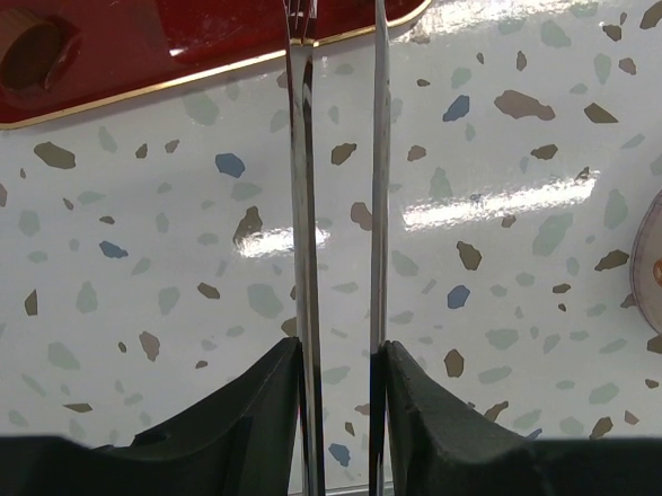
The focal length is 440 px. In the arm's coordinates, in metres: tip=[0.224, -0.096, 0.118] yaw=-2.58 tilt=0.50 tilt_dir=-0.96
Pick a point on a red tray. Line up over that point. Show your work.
Red tray: pixel (129, 47)
Spot straight below the gripper: (354, 253)
Offset right in the picture ≈ -0.107 m
Offset up in the picture ≈ 0.104 m
Picture right, in the arm's axes = (cos(yaw), sin(yaw)) = (cos(-2.58), sin(-2.58)) = (-0.846, -0.533)
Picture up, in the arm's axes = (-sin(yaw), cos(yaw)) = (0.533, -0.846)
Move = offset right × picture right + offset up × picture up = -0.107 × (-0.846, -0.533) + 0.104 × (0.533, -0.846) = (0.146, -0.031) m
Goal = tip + move = (0.224, -0.096) + (0.146, -0.031) = (0.370, -0.127) m
Distance to move = √(0.146² + (-0.031)²) = 0.149 m
Lined up already (within 0.02 m)? 0.149 ≥ 0.02, so no
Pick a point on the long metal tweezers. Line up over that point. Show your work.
Long metal tweezers: pixel (382, 93)
Spot straight below the gripper: (354, 253)
Offset right in the picture ≈ 0.015 m
Offset up in the picture ≈ 0.084 m
Picture right, in the arm's axes = (cos(yaw), sin(yaw)) = (cos(-2.58), sin(-2.58)) = (-0.846, -0.533)
Picture up, in the arm's axes = (-sin(yaw), cos(yaw)) = (0.533, -0.846)
Move = offset right × picture right + offset up × picture up = 0.015 × (-0.846, -0.533) + 0.084 × (0.533, -0.846) = (0.032, -0.079) m
Goal = tip + move = (0.224, -0.096) + (0.032, -0.079) = (0.256, -0.175) m
Distance to move = √(0.032² + (-0.079)²) = 0.085 m
Lined up already (within 0.02 m)? 0.085 ≥ 0.02, so no
